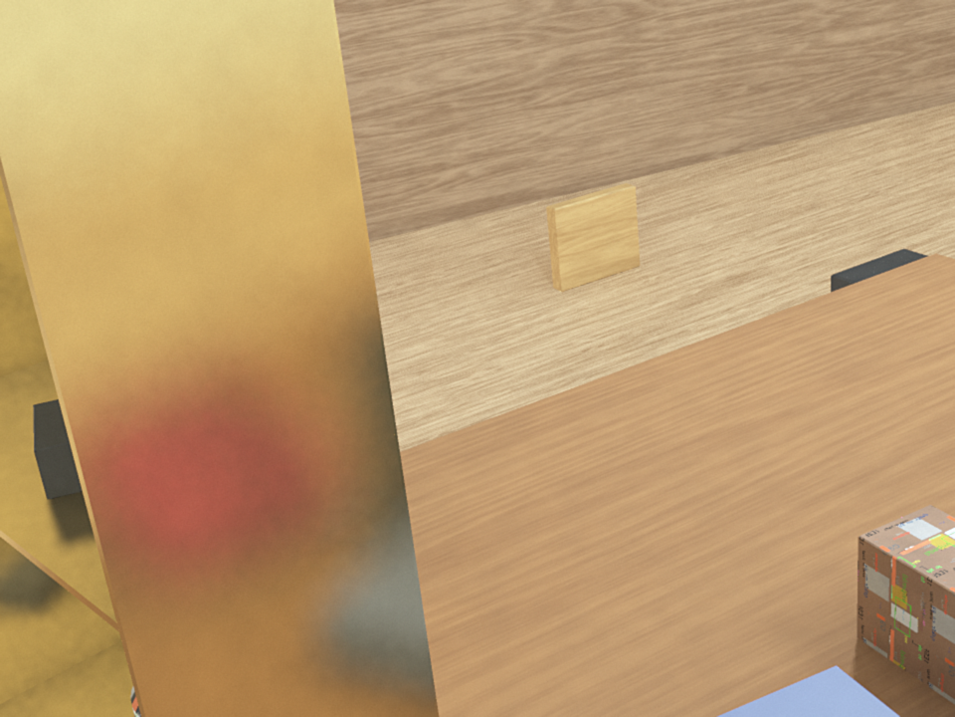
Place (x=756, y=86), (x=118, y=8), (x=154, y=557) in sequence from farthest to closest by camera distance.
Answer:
(x=756, y=86) → (x=154, y=557) → (x=118, y=8)

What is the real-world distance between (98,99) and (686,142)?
413.7cm

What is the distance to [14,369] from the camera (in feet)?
2.885

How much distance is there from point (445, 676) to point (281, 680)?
0.270 m

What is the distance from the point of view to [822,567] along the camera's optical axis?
3.233ft

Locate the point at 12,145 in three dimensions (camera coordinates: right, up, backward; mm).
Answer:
(-177, 81, -507)

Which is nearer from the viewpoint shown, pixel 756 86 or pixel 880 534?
pixel 880 534

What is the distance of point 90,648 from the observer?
970 millimetres

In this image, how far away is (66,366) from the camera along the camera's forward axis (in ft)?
1.783

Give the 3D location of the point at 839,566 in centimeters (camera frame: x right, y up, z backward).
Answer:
(26.7, -15.3, -98.4)

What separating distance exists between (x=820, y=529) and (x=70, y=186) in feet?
2.267

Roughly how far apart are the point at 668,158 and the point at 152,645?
4069 mm

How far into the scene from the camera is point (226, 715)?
25.36 inches

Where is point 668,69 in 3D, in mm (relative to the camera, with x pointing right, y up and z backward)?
(629, 954, -4398)

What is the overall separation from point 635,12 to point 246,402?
3890 millimetres

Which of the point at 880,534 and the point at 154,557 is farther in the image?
the point at 880,534

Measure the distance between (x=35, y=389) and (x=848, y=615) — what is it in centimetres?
56.9

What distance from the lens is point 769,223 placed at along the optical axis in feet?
12.916

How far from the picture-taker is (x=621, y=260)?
3.681 meters

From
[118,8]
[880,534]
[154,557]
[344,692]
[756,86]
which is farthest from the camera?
[756,86]

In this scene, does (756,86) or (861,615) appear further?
(756,86)

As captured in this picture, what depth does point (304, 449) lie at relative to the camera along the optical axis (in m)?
0.637

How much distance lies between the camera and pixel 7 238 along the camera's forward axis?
2.804 feet
